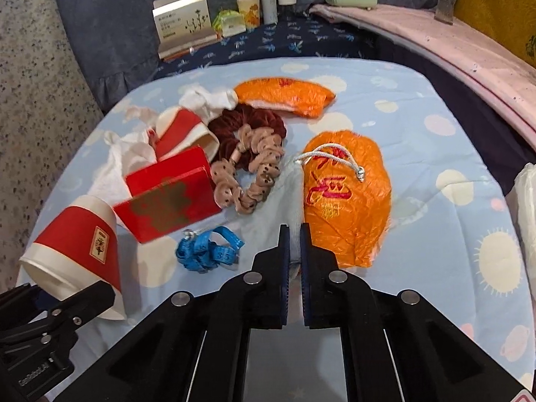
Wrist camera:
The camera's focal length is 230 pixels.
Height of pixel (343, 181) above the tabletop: 2.5 cm
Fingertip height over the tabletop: 4.6 cm
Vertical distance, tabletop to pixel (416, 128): 0.0 cm
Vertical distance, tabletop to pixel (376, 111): 0.0 cm
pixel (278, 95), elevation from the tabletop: 3.1 cm
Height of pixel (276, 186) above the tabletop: 2.3 cm
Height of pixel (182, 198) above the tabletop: 3.2 cm
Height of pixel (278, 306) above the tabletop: 8.9 cm
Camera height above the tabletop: 16.7 cm
